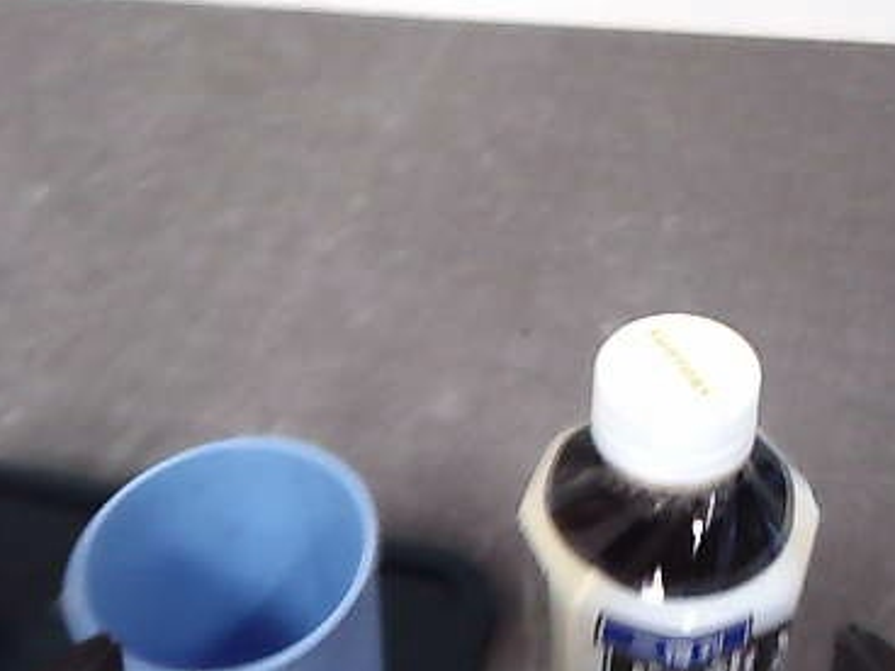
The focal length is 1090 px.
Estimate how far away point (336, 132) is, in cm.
63.1
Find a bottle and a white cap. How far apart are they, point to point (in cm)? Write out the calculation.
Bottle: pixel (670, 526), depth ≈ 20.7 cm
White cap: pixel (677, 380), depth ≈ 19.7 cm
Offset across the image ≈ 2.7 cm
Depth offset = 20.7 - 19.7 = 1.0 cm
Total distance = √(offset across the image² + depth offset²) = √(2.7² + 1.0²) = 2.9 cm
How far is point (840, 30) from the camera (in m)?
0.67
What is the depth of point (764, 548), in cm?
21.1
